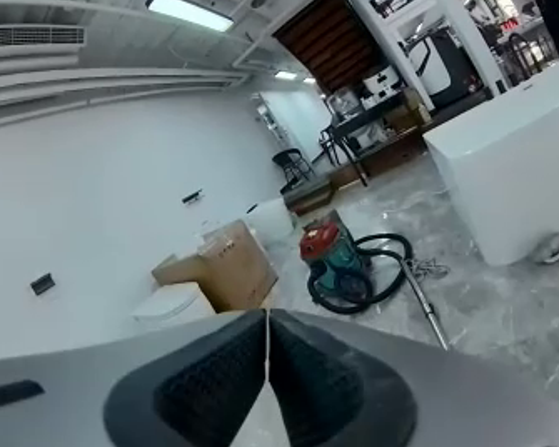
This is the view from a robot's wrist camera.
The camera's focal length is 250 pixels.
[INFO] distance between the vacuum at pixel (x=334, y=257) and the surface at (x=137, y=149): 238 cm.
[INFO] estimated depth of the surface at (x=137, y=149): 247 cm.
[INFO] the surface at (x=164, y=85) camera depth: 286 cm.
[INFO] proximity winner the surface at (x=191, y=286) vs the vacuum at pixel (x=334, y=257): The vacuum at pixel (x=334, y=257).
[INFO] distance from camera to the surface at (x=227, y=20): 218 cm.
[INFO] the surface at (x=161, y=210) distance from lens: 251 cm.
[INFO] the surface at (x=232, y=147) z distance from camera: 381 cm.
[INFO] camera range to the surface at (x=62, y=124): 183 cm.
